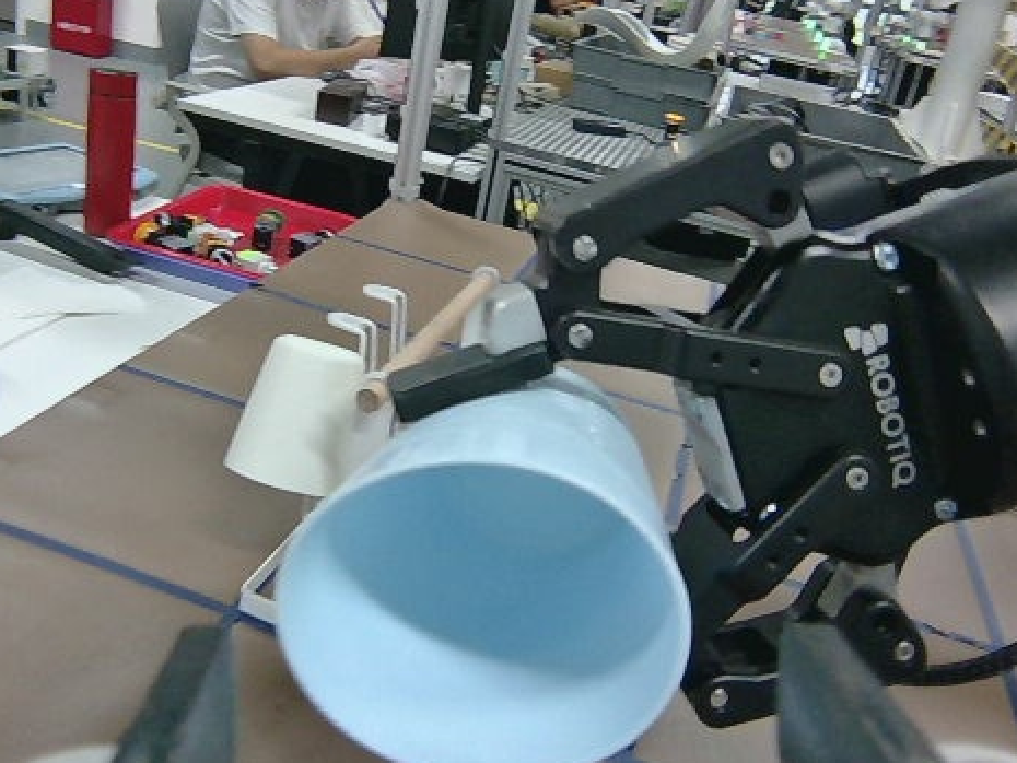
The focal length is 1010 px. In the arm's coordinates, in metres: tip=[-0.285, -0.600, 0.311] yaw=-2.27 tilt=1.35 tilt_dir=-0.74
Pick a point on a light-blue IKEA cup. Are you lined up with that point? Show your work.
Light-blue IKEA cup: pixel (484, 608)
Where the gripper would land if lowered vertically: below the image
Error right in the image: about 0.005 m
Error up in the image: about 0.070 m
Image right, in the arm's axes = (cos(yaw), sin(yaw)) = (cos(-2.27), sin(-2.27)) = (-0.644, -0.765)
Image up, in the arm's axes = (-sin(yaw), cos(yaw)) = (0.765, -0.644)
Move = error right * image right + error up * image up = 0.005 * (-0.644, -0.765) + 0.070 * (0.765, -0.644) = (0.050, -0.049) m
Target = tip + move = (-0.285, -0.600) + (0.050, -0.049) = (-0.235, -0.649) m
Length of the move = sqrt(0.050^2 + (-0.049)^2) = 0.070 m
Lined up (within 0.02 m)? 0.070 >= 0.02, so no
